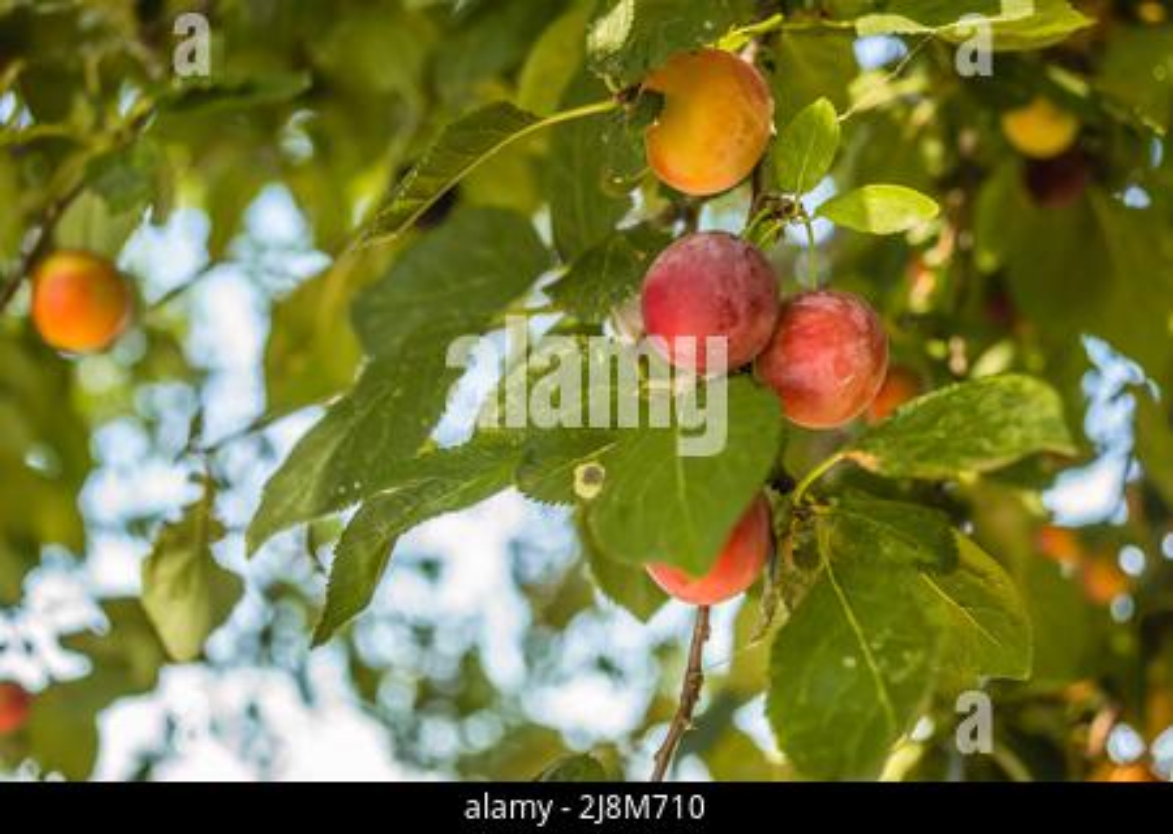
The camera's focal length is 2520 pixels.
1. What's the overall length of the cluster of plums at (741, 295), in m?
0.106
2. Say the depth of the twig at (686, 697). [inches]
20.0
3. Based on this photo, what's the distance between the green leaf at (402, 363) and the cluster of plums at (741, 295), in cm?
14.5
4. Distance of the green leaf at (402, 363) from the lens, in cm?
61.6
